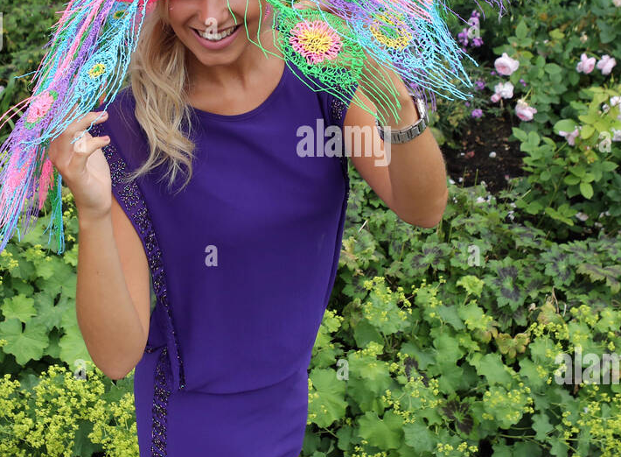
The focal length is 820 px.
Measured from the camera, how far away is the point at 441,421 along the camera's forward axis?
3.05 meters

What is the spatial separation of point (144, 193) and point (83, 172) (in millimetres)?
295

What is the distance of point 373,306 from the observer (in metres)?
3.26

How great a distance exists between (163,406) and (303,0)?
1.09 meters

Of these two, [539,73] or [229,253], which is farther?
[539,73]

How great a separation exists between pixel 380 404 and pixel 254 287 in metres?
1.40

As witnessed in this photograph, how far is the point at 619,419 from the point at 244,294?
1728 mm

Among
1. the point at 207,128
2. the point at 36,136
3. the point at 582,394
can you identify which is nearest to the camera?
the point at 36,136

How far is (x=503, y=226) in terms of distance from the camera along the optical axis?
387 cm

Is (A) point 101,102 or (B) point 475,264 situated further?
(B) point 475,264

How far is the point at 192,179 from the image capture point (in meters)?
1.81

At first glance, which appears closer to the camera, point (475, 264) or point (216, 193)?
point (216, 193)

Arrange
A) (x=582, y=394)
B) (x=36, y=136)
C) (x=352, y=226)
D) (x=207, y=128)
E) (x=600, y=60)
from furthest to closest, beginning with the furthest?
1. (x=600, y=60)
2. (x=352, y=226)
3. (x=582, y=394)
4. (x=207, y=128)
5. (x=36, y=136)

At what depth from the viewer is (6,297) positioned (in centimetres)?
352

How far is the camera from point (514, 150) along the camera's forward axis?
4858 millimetres

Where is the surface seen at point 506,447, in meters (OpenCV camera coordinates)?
(0.74, 0.82, 3.11)

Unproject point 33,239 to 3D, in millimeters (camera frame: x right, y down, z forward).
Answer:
(-1225, 45, 3698)

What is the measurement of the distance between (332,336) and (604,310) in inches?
44.2

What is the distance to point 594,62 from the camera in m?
4.40

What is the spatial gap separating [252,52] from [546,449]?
2.13 metres

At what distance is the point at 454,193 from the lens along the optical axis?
4010mm

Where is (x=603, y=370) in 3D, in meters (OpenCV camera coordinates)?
(1.14, 0.55, 3.18)

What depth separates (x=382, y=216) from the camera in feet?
12.7
